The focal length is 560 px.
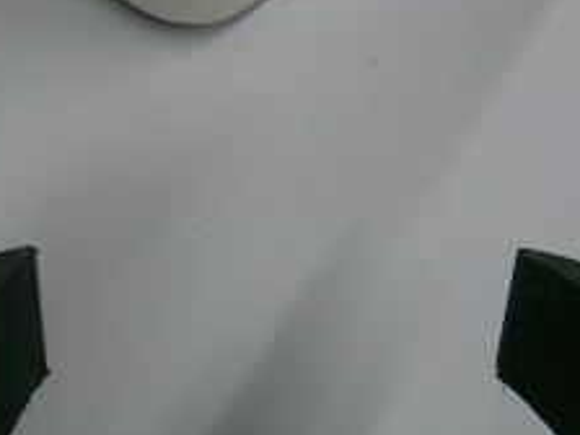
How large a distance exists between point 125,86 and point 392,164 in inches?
3.84

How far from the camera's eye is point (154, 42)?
20.2cm

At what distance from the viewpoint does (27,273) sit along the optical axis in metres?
0.087

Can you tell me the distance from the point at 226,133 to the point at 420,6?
115 mm

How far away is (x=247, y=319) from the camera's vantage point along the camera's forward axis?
0.165 metres

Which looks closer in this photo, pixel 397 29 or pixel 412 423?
pixel 412 423

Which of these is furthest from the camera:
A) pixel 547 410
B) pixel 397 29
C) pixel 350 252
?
pixel 397 29

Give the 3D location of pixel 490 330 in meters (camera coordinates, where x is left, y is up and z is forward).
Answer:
(-0.063, -0.036, 0.187)

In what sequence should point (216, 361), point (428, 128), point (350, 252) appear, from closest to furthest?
point (216, 361), point (350, 252), point (428, 128)

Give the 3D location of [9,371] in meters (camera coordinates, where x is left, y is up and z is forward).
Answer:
(0.042, -0.023, 0.080)

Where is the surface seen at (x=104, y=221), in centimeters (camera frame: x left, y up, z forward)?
(5.6, -0.1, 16.5)

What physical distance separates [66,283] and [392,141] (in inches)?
4.92

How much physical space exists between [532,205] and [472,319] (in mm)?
56

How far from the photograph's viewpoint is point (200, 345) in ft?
0.514

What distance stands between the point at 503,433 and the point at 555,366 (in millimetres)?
92

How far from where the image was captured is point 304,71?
0.709 ft

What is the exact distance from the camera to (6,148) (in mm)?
167

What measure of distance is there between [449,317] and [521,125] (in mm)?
93

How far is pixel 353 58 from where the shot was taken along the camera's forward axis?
226 mm

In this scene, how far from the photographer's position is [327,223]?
188mm

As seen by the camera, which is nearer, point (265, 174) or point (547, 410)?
point (547, 410)

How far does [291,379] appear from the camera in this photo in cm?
16.0

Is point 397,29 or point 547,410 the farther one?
point 397,29
